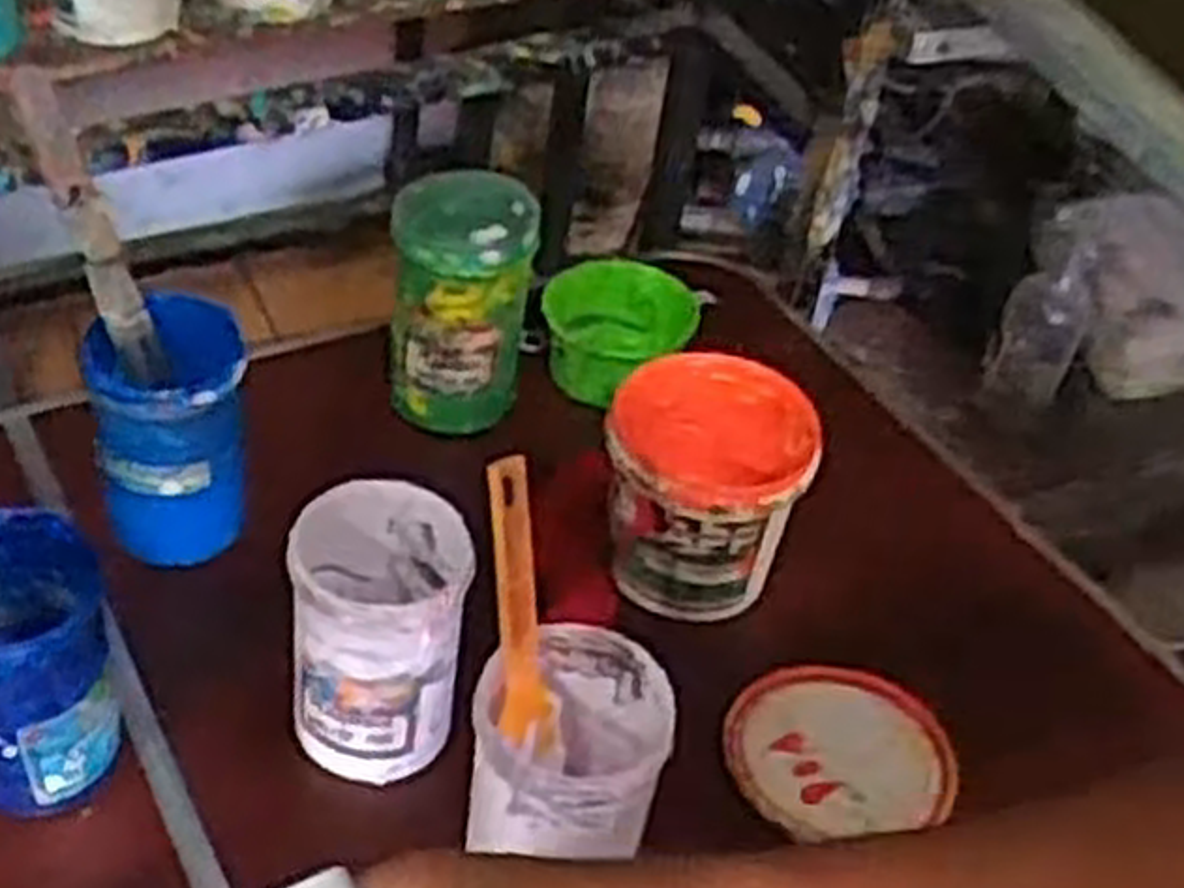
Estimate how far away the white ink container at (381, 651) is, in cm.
84.8
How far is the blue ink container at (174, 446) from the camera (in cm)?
94.7
